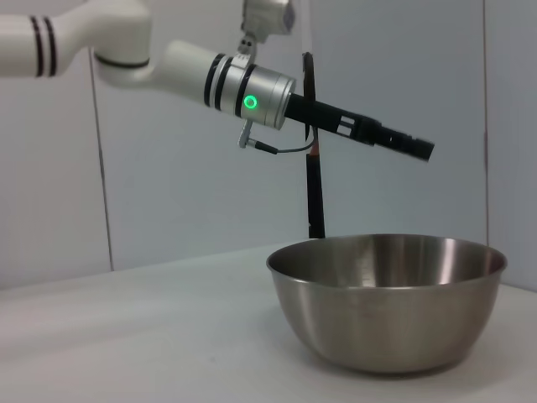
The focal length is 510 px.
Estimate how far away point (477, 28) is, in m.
0.664
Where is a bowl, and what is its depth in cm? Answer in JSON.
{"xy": [387, 304], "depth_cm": 39.5}
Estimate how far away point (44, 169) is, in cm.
80.7
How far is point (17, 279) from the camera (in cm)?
80.7
